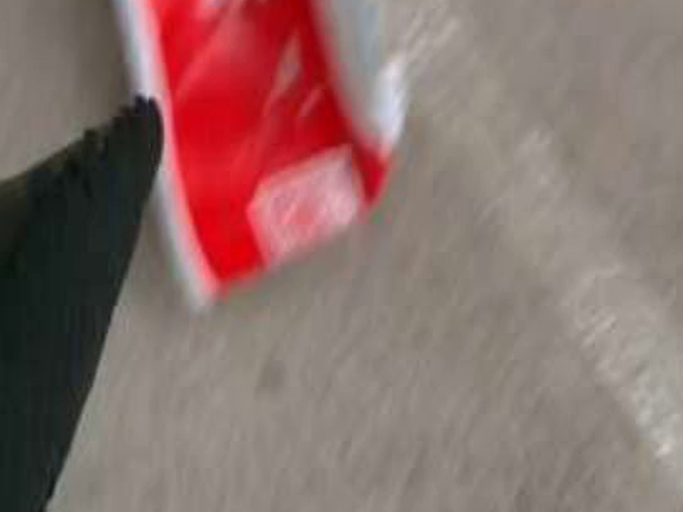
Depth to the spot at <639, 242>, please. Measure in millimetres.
About 393 millimeters from the camera.
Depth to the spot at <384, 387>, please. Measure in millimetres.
About 365 millimeters from the camera.
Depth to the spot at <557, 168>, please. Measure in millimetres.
About 376 millimeters from the camera.
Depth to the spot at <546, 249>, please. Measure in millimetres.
About 380 millimeters from the camera.
